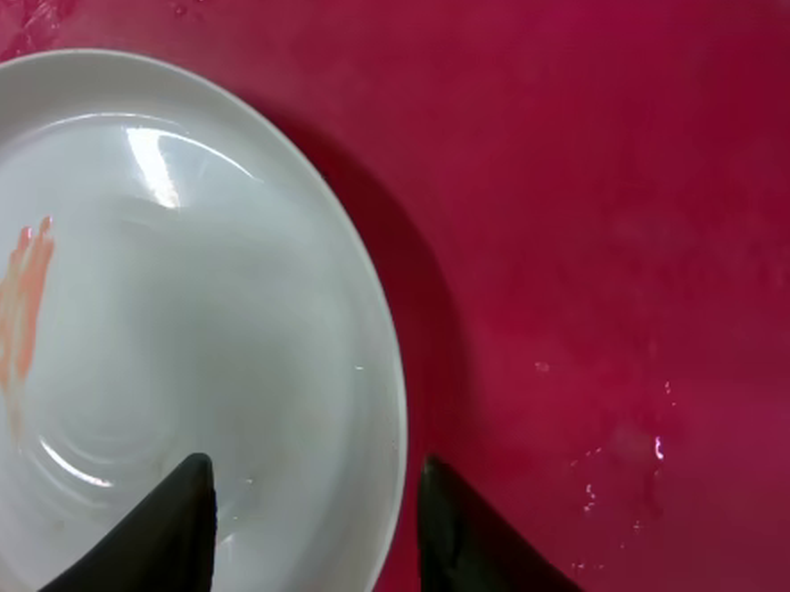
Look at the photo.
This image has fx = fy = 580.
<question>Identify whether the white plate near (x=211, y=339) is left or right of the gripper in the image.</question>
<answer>left</answer>
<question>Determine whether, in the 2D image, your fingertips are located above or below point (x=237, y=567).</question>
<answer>above</answer>
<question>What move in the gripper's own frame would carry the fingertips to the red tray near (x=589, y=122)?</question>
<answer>63 millimeters right; 47 millimeters up; 64 millimeters forward</answer>
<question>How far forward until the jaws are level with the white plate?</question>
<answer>65 millimeters</answer>
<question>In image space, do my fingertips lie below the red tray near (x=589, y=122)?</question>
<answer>yes</answer>
